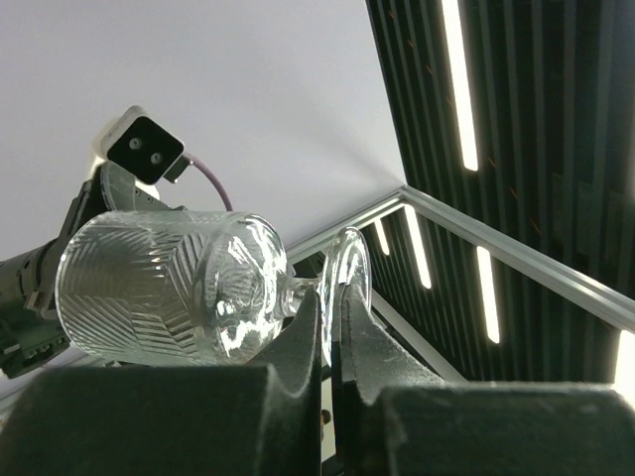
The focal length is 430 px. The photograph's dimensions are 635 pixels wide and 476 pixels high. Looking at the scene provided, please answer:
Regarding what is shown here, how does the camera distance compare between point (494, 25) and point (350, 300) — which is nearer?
point (350, 300)

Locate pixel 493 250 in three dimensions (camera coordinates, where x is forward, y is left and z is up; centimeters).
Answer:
(72.8, -30.5, -2.2)

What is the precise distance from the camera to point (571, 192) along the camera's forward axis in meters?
1.994

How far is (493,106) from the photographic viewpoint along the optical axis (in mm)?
2187

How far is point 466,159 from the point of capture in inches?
98.20

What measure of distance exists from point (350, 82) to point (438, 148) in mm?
2128

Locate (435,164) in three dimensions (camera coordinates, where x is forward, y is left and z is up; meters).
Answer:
(2.914, -0.809, 0.507)

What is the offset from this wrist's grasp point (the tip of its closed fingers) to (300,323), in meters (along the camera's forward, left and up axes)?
(-0.044, 0.011, -0.002)

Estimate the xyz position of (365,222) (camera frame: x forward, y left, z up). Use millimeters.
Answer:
(938, -106, 34)

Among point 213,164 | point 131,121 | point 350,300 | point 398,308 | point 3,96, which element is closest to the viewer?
point 350,300

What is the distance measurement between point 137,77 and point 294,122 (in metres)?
0.275

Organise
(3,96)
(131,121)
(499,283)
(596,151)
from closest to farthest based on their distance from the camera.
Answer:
(131,121) < (3,96) < (596,151) < (499,283)

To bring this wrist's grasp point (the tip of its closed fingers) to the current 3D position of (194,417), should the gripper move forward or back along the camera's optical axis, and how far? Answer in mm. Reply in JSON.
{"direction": "back", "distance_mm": 117}

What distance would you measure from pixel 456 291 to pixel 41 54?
3443mm

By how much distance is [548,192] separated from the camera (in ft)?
7.014

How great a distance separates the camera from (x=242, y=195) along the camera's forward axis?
83.3 centimetres

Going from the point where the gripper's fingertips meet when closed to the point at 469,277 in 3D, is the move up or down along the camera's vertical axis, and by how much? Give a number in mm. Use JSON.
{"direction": "down", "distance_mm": 289}

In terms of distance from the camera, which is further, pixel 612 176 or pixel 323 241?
pixel 612 176

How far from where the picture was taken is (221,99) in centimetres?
75.0

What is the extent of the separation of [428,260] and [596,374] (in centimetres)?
162.0

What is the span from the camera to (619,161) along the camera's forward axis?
5.652 feet

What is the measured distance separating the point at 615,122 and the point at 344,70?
1.441m

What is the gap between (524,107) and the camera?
201.8cm

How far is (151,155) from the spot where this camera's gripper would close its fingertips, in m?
0.229

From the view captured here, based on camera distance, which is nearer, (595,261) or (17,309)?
(17,309)

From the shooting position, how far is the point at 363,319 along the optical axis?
108 millimetres

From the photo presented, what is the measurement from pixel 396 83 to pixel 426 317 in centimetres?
243.1
